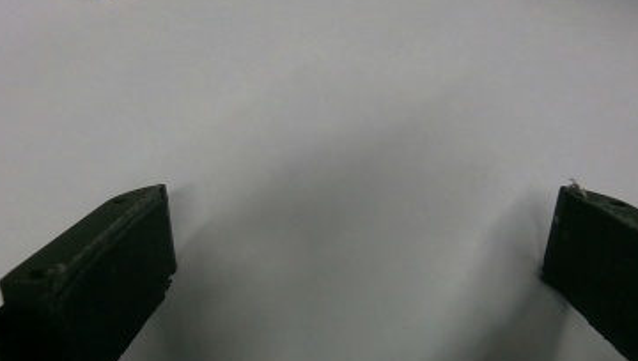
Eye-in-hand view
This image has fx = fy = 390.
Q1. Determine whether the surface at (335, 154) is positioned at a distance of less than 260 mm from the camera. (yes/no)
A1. yes

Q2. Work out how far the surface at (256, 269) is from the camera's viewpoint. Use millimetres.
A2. 104 mm

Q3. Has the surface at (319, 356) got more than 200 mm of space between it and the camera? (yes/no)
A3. no

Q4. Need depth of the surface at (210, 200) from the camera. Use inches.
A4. 4 in

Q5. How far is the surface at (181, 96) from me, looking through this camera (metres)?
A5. 0.13 m

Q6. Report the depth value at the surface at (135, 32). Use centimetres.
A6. 14 cm

